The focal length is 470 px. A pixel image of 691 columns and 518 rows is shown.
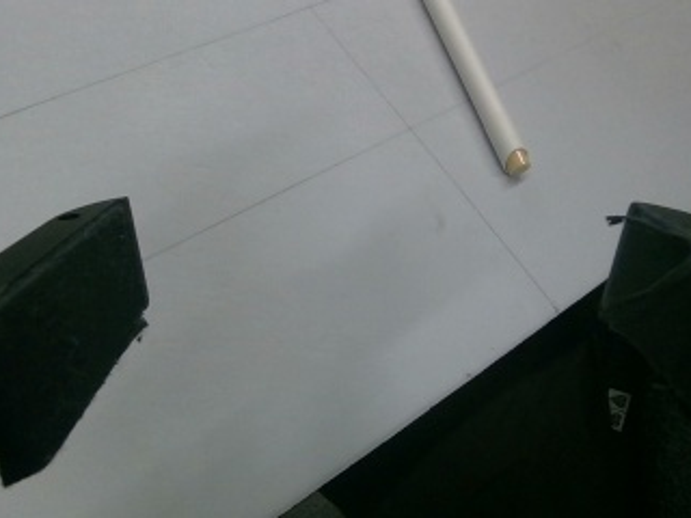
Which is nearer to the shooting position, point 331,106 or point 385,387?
point 385,387

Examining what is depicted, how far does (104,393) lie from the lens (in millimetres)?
160

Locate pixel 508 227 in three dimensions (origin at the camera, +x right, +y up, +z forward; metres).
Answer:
(0.073, 0.014, 0.209)

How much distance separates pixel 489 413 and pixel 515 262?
0.06 metres

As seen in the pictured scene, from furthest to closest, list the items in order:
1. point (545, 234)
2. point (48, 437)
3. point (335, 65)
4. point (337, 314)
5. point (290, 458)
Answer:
point (335, 65)
point (545, 234)
point (337, 314)
point (290, 458)
point (48, 437)

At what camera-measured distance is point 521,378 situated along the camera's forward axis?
0.19m

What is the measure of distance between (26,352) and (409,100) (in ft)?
0.68

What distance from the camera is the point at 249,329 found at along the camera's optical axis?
0.18 meters

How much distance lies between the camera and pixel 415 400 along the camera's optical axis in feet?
0.57

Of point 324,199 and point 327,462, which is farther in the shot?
point 324,199

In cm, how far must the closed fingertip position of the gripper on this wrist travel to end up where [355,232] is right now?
8.8

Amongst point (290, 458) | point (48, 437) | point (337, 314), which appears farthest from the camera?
point (337, 314)

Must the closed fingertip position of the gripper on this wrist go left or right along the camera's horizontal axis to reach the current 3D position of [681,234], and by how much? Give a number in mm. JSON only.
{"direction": "right", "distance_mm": 41}

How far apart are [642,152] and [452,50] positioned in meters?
0.11

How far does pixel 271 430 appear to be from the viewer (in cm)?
16.3

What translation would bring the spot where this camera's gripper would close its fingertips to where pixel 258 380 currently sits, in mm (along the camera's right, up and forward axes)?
(-41, -38, 56)

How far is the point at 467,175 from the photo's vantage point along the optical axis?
21.7cm

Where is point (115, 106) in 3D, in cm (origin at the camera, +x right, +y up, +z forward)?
(-10.4, 6.9, 20.9)

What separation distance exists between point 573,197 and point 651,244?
15.8 centimetres

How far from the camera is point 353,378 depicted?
173mm

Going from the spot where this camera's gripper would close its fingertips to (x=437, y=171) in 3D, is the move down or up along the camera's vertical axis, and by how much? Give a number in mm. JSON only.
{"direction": "up", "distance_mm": 47}

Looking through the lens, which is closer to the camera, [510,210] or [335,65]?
[510,210]

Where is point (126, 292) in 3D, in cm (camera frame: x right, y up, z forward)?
(-3.8, -0.6, 8.1)

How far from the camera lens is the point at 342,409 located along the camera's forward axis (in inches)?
6.64

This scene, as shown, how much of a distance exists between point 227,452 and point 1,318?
4.67 inches

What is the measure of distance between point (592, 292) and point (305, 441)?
139 millimetres

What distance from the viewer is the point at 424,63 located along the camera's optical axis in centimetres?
24.3
